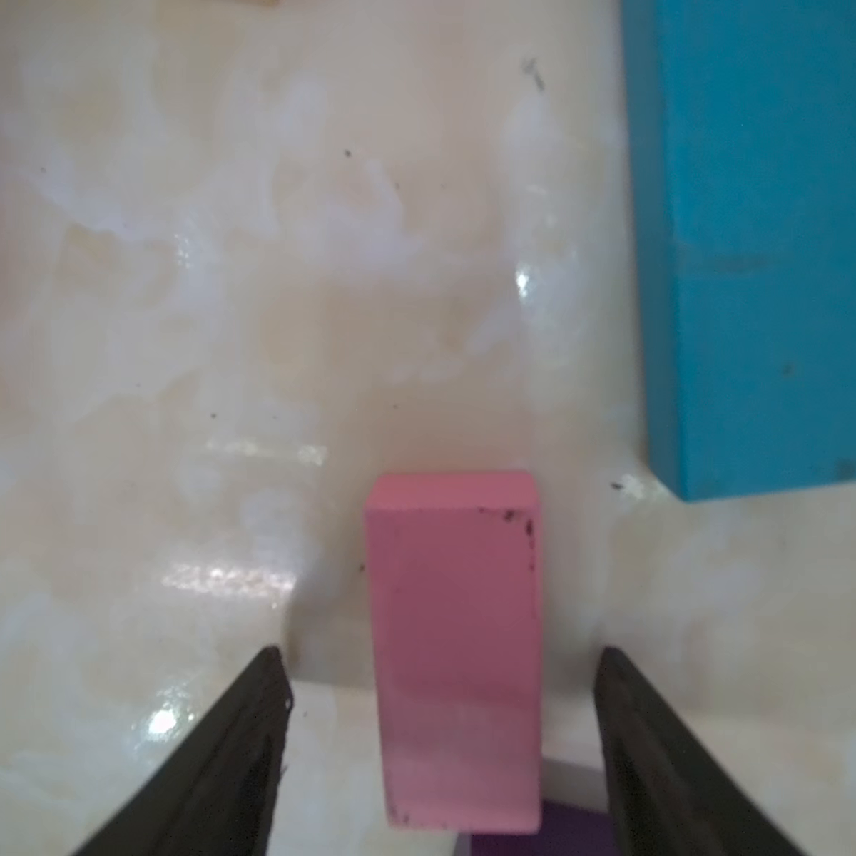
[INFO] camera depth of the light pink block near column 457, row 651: 8 cm
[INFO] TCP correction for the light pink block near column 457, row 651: 0 cm to the right, then 2 cm up
